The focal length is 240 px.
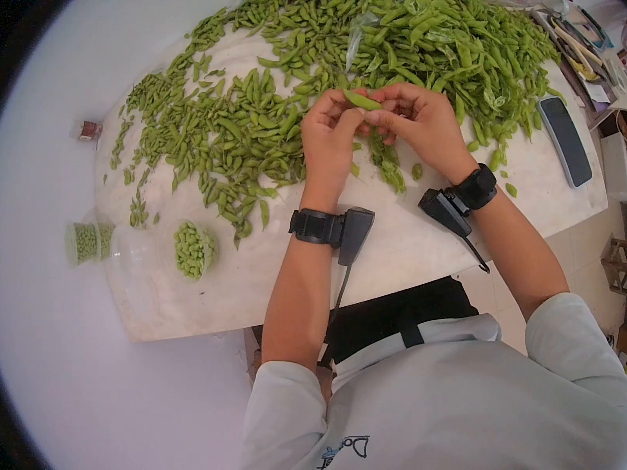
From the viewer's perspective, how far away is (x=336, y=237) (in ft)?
0.931

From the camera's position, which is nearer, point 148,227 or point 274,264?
point 274,264

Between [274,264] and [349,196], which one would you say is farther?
[274,264]

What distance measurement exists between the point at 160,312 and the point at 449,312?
23.53 inches

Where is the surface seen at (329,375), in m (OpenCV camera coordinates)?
(0.030, 0.350, 0.528)

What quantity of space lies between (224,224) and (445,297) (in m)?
0.410

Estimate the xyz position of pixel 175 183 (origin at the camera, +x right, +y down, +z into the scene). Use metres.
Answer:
(-0.259, -0.097, 0.389)

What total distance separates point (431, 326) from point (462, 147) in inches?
11.47

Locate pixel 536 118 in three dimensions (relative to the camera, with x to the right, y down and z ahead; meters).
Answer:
(0.339, -0.194, 0.220)

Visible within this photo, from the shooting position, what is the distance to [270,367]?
0.265 metres

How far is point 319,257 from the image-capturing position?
282mm

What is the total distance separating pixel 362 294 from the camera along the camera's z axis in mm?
312

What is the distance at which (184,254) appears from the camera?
35.4 centimetres

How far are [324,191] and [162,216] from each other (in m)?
0.349

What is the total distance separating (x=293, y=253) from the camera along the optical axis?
280mm

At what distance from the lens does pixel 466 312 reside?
39.1 centimetres

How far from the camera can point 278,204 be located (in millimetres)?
341

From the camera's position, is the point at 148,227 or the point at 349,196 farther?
the point at 148,227

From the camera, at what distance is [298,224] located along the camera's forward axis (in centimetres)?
26.8

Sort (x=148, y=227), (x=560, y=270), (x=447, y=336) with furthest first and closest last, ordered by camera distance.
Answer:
(x=148, y=227), (x=447, y=336), (x=560, y=270)

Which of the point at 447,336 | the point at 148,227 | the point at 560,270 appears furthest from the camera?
the point at 148,227

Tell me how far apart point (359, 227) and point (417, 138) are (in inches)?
4.82

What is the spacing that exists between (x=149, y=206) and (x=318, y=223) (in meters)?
0.391
